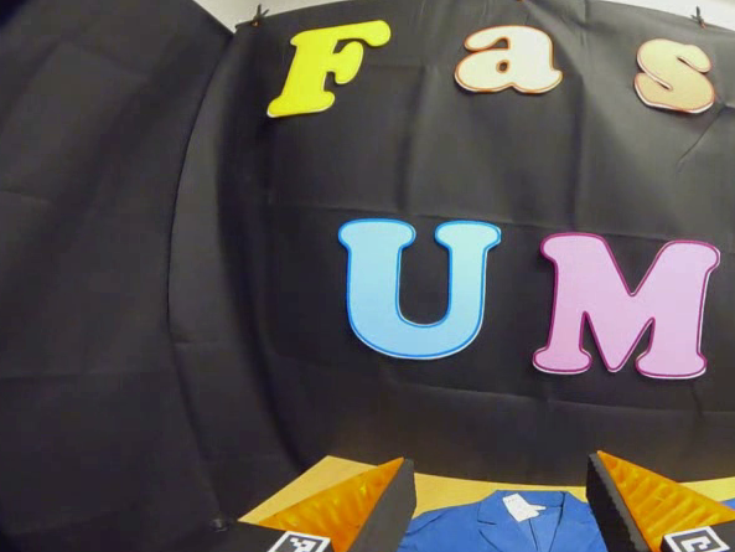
What depth would a depth sensor at the camera report for point (460, 14) (centimeters)? Roughly is fine. Tell me briefly.
Measured from the camera, point (460, 14) is 78 cm away.
Who's farther from the camera here, point (208, 185) or the table located at (448, 488)? Use a full sentence.
Seen from the camera, of point (208, 185) and the table located at (448, 488) the further one is point (208, 185).
How far are point (169, 369) and the table located at (448, 488) from each other (centimeters)? Roughly is fine. Use a full sentence.
The actual distance between point (169, 369) and the table located at (448, 488) is close to 76 cm.
If I'm looking through this camera, how far away is point (169, 369) (centimeters)? Roughly is fine. Use a full sentence.
From the viewpoint of this photo, point (169, 369) is 92 cm away.
